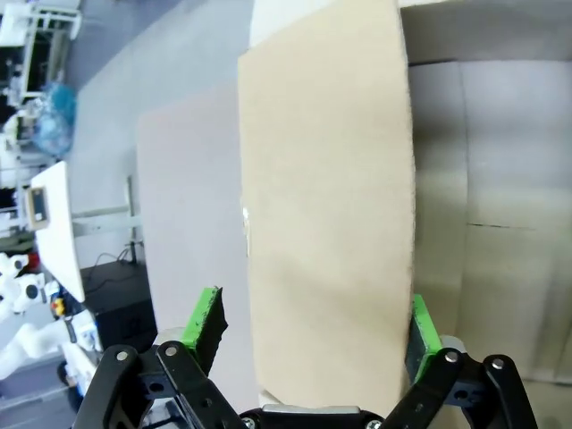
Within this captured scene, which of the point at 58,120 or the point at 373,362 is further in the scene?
the point at 58,120

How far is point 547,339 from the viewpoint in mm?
173

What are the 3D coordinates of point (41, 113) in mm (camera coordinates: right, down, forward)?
(-3023, -1310, 3052)

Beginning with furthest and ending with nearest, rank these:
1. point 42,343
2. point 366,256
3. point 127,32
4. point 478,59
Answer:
point 127,32 > point 42,343 > point 478,59 > point 366,256

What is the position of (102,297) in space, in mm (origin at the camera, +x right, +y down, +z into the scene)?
(-940, 399, 1447)

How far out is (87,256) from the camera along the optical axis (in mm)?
2915

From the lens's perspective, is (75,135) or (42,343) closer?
(42,343)

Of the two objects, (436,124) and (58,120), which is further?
(58,120)

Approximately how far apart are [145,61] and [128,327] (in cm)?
176.7

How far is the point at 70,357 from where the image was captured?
1.585 metres

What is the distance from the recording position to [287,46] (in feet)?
0.479

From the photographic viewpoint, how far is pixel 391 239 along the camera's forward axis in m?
0.118

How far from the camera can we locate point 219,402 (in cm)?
7.7

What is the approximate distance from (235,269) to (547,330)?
325 millimetres

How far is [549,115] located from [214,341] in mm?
243

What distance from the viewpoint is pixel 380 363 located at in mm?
132

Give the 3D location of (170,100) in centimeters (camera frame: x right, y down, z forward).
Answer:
(-70.7, -72.3, 180.7)

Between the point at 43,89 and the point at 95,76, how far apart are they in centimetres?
127.7

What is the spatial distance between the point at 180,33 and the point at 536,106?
203.3 centimetres

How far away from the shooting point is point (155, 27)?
1.865 m

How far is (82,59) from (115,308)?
3.162 m

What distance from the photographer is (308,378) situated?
17.5 centimetres

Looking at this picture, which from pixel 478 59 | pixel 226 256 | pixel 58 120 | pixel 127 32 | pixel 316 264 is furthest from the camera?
pixel 58 120
